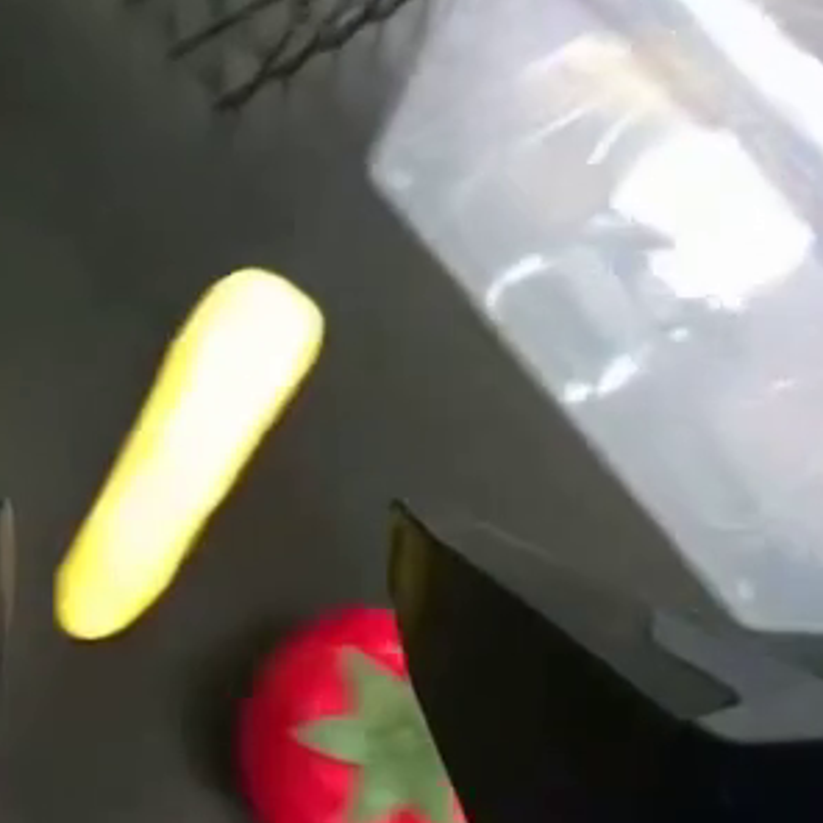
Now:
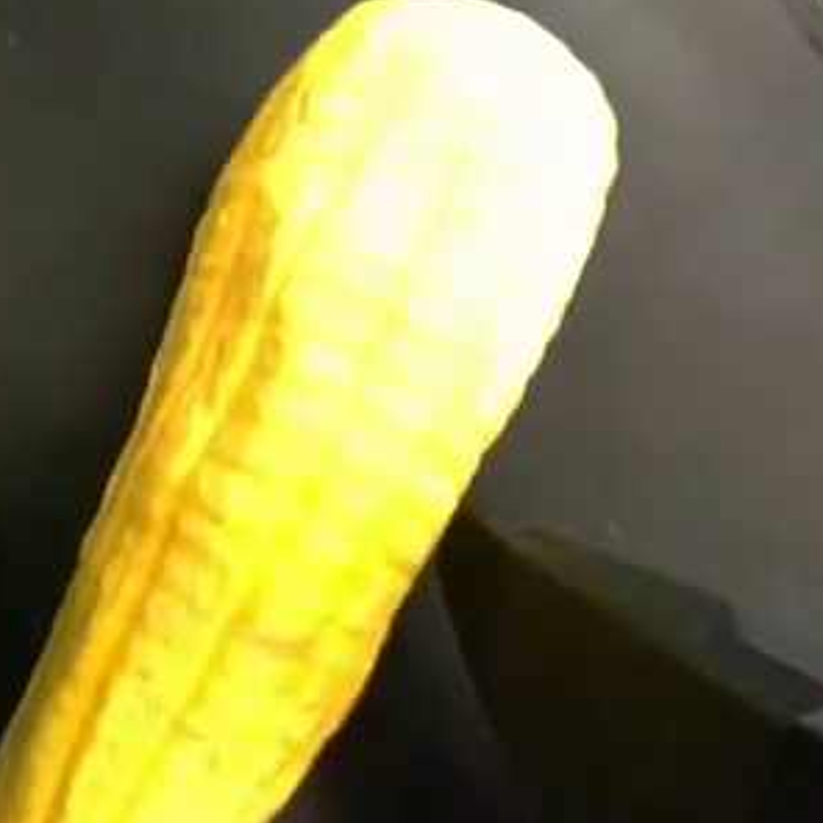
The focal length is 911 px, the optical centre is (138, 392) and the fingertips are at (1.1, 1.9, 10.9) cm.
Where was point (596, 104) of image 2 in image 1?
[311, 314]
